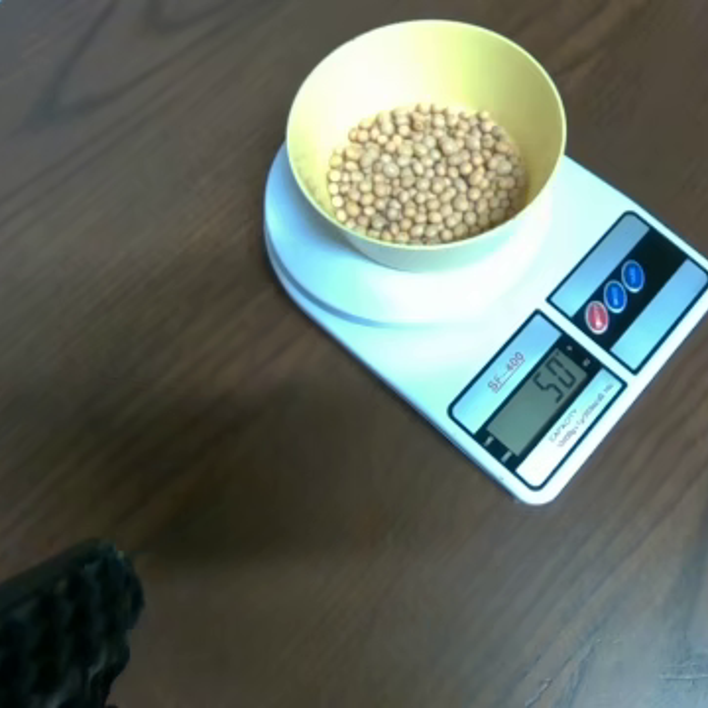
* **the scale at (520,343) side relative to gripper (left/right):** Right.
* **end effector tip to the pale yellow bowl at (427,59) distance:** 11 in.
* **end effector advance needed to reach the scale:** 8 in.
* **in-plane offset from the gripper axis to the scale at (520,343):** Right 2 in and down 2 in.
